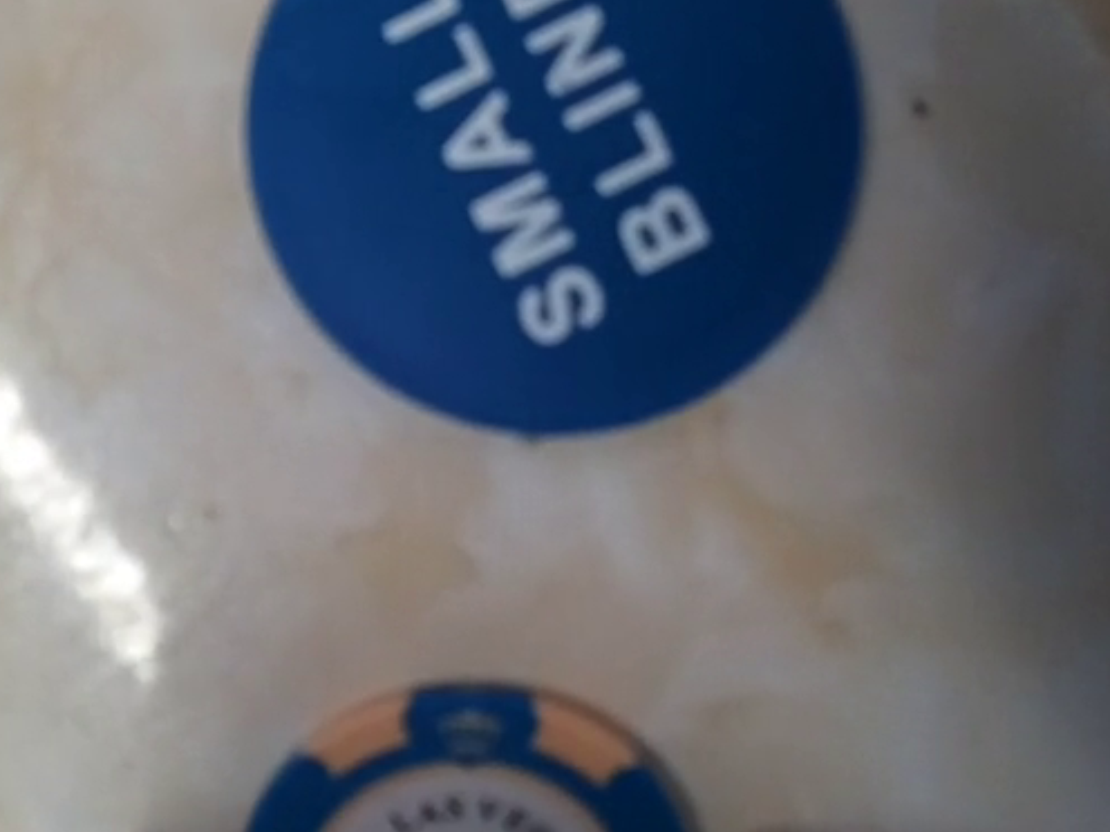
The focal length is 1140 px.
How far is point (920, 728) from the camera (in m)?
0.092
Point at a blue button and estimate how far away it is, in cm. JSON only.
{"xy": [556, 95], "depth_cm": 8.7}
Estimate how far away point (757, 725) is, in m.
0.093
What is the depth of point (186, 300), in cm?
9.2
